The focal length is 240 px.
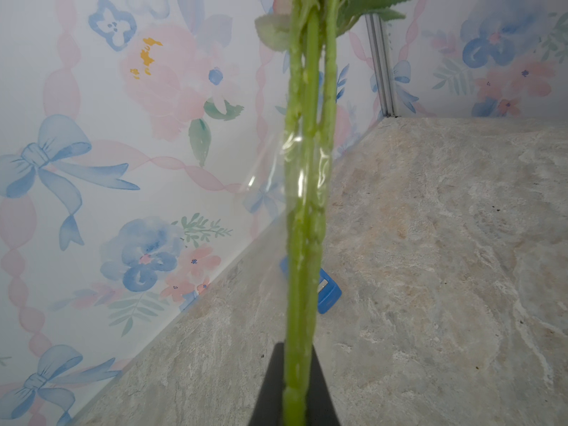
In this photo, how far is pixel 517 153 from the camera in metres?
0.444

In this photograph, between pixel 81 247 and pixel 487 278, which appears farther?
pixel 81 247

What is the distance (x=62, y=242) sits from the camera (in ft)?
1.377

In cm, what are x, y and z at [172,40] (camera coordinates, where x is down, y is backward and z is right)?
(-29.0, -44.1, -20.0)

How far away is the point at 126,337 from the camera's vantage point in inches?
20.23

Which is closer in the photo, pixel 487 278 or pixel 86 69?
pixel 487 278

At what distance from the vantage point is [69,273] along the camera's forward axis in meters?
0.435

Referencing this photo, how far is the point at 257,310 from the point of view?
18.09 inches

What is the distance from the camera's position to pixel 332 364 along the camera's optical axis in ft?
1.108

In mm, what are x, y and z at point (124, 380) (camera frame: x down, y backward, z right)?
(313, -482, -317)

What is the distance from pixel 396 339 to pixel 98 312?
53.7cm

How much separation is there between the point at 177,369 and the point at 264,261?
0.249 metres

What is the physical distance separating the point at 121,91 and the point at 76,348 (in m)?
0.454

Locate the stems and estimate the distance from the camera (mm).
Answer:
(305,295), 68 mm

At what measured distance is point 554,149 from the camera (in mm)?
415

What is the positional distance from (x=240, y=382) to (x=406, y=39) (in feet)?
2.796

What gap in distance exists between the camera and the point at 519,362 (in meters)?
0.254

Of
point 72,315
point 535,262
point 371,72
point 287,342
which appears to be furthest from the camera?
point 371,72
